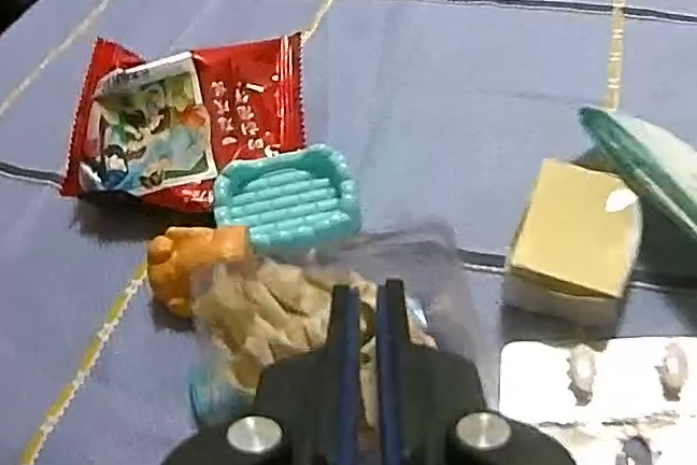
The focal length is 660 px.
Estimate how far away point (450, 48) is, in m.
0.316
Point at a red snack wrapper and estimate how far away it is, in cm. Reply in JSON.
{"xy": [174, 121], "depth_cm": 25.8}
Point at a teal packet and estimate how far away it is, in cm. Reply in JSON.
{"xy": [680, 191], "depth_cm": 19.5}
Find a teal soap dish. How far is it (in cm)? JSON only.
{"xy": [287, 201], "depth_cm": 24.2}
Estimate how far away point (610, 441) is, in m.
0.166
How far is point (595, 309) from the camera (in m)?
0.188
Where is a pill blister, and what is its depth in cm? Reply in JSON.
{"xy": [637, 411], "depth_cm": 17.1}
